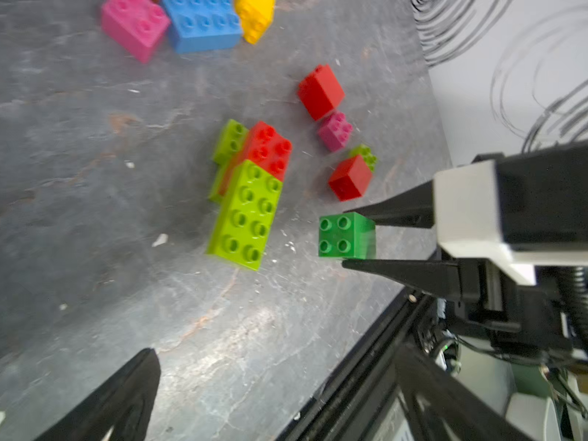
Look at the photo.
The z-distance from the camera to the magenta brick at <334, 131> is 295 millimeters.
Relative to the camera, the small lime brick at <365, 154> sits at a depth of 328 millimeters.
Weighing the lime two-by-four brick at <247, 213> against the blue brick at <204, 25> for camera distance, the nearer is the lime two-by-four brick.
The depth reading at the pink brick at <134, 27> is 162 millimeters.
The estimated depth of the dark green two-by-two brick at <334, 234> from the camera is 195 millimeters.
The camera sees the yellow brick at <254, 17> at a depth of 227 millimeters.
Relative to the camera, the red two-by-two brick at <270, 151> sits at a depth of 179 millimeters.
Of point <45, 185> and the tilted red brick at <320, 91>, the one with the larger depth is the tilted red brick at <320, 91>.
